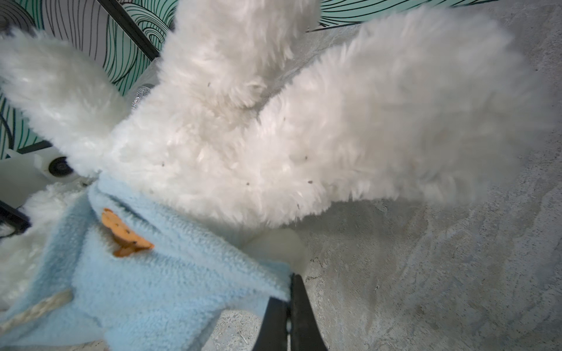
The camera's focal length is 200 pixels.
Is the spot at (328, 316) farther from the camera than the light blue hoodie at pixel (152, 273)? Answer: yes
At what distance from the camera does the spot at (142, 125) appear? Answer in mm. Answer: I'd estimate 102mm.
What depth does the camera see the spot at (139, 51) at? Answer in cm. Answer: It's roughly 66.4cm from the lens.
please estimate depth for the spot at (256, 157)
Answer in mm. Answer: About 93mm.
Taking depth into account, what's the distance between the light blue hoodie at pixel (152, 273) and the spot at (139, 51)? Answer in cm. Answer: About 83.4cm.
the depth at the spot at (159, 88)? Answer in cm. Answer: About 10.4cm.
